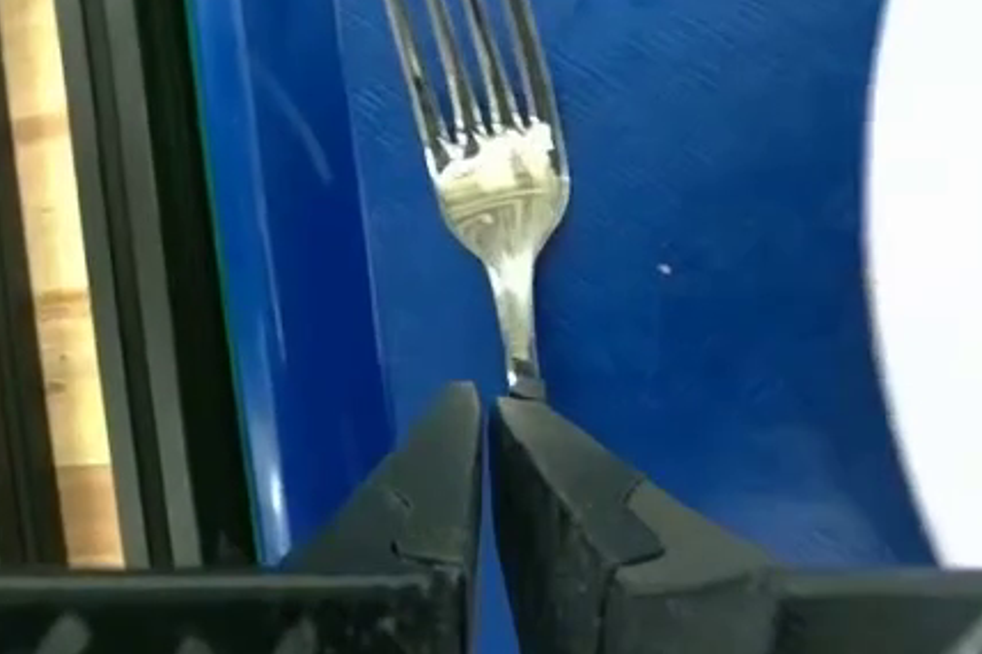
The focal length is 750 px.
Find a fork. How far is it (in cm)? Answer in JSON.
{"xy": [492, 152], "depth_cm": 14.3}
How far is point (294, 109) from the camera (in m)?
0.147
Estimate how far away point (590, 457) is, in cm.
8.0
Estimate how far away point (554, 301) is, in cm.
14.5
